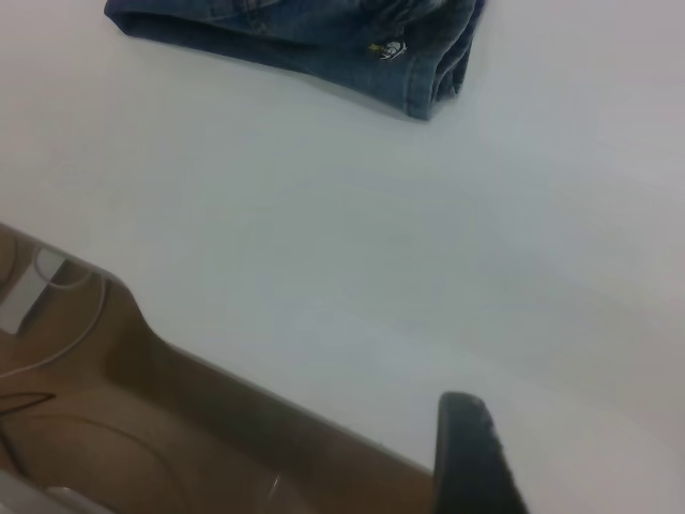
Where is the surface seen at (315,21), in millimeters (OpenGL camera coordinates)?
(-15, 165, -448)

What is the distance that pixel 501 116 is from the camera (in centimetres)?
47.1

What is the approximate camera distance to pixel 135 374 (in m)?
1.23

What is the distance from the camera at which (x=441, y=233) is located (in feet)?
1.42

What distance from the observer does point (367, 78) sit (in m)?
0.46

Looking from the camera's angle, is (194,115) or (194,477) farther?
(194,477)

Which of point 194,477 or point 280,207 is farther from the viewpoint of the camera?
point 194,477

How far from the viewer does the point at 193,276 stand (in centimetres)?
42.9

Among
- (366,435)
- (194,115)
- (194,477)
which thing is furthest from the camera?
(194,477)

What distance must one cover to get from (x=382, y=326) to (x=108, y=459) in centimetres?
93.2

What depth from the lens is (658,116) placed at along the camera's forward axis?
0.46 metres

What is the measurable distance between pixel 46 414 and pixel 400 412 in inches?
40.35

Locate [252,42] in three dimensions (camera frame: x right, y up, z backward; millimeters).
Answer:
(-63, 164, -486)

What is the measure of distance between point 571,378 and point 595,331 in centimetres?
3.5

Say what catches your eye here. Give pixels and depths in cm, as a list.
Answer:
- pants (322, 36): 45.6 cm

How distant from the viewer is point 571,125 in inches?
18.27

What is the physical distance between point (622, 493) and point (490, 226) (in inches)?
6.93

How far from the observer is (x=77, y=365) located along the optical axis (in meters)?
1.25
